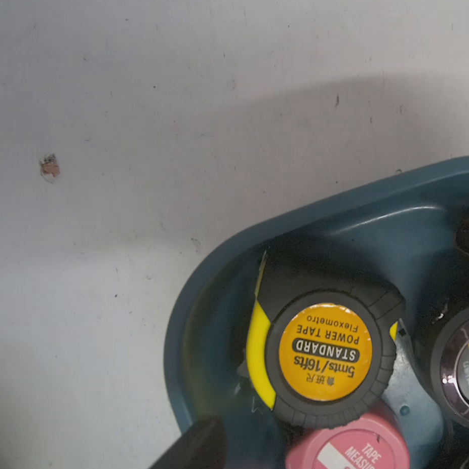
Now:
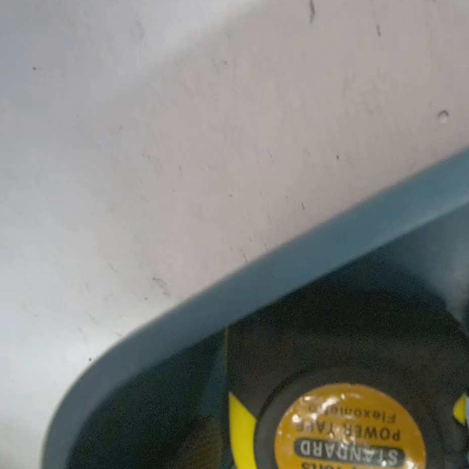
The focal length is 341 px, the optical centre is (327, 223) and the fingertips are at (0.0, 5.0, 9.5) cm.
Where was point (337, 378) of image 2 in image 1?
[327, 299]
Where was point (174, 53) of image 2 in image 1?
[251, 102]
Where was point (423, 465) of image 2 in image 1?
[369, 362]
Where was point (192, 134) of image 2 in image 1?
[249, 149]
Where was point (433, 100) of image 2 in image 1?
[394, 162]
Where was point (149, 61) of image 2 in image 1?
[234, 102]
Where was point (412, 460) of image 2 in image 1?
[363, 358]
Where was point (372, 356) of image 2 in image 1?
[348, 290]
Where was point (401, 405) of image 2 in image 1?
[362, 320]
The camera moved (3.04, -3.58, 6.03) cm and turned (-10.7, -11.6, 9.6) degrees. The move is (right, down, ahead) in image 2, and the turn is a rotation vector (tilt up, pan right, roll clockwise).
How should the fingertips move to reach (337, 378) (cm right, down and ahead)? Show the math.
Same point in image 1: (327, 299)
Lens distortion: small
Without the rotation = (327, 299) rotated by (10.7, 11.6, -9.6) degrees = (404, 228)
Disparity in y = 228 − 378 = -150 px
Pixels from centre = 228 − 223 = 5 px
Depth = (focal length × move down − pixels from centre × move ahead) / disparity = (341 × (-3.58) − 5 × 6.03) / (-150) = (-1220.78 − 30.15) / (-150) = -1250.93 / (-150) = 8.3 cm
Right of the camera ≈ 0.2 cm
Down from the camera ≈ 3.5 cm
Offset = (right, down, depth) − fingertips = (0.2, 3.5, 8.3) − (0.0, 5.0, 9.5) = (0.2, -1.5, -1.2) cm
Would closing now pinch that exact spot? no
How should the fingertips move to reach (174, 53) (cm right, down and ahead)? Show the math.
Same point in image 1: (251, 102)
Lens distortion: small
Without the rotation = (251, 102) rotated by (10.7, 11.6, -9.6) degrees = (292, 40)
Disparity in x = 292 − 174 = 118 px
Pixels from centre = 292 − 327 = -35 px
Depth = (focal length × move right − pixels from centre × move ahead) / disparity = (341 × 3.04 − (-35) × 6.03) / 118 = (1036.64 − (-211.05)) / 118 = 1247.69 / 118 = 10.6 cm
Right of the camera ≈ -4.8 cm
Down from the camera ≈ -5.0 cm
Offset = (right, down, depth) − fingertips = (-4.8, -5.0, 10.6) − (0.0, 5.0, 9.5) = (-4.8, -10.0, 1.1) cm
Would closing now pinch that exact spot? no
